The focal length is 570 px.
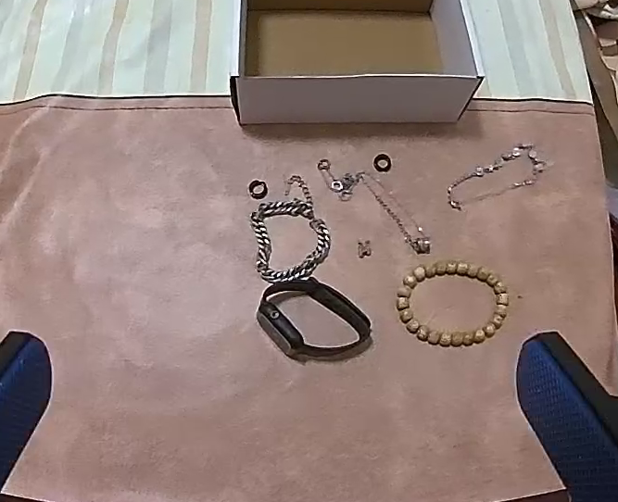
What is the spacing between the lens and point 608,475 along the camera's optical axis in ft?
0.259

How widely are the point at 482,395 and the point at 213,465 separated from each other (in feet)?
0.623

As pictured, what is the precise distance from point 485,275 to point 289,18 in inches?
10.50

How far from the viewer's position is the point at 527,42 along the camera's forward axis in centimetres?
46.6

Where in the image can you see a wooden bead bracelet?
[454,305]

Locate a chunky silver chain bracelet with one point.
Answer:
(291, 237)

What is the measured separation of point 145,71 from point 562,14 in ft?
1.290

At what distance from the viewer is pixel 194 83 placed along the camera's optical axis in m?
0.436

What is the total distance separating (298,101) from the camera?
40.0cm

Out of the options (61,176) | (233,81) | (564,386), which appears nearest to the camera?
(564,386)

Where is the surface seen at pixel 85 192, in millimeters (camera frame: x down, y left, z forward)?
(-41, 169, 405)

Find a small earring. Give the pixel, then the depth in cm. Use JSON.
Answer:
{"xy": [363, 247], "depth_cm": 40.6}

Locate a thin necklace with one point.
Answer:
(391, 209)

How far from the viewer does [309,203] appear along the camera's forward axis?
414 millimetres

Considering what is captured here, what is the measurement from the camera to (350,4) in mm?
454

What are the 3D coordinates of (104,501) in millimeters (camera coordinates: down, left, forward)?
(176, 136, 345)

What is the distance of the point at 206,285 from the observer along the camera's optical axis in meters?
0.393

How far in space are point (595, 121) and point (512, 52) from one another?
9.8cm

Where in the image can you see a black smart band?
(313, 320)

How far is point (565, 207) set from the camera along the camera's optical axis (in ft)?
1.395

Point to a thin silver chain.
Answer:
(494, 174)

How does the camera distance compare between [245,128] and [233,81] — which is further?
[245,128]
